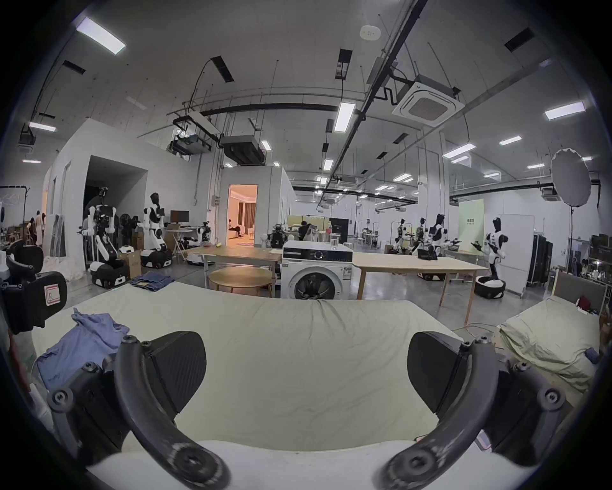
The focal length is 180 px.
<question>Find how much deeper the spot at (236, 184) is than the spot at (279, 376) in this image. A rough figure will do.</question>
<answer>5.7m.</answer>
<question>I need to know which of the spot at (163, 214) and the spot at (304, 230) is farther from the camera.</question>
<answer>The spot at (304, 230).</answer>
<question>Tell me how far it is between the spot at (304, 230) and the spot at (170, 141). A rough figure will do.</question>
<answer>5.6m.</answer>
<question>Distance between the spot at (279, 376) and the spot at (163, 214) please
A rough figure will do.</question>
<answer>4.1m.</answer>
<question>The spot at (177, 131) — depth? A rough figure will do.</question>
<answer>4.1m.</answer>
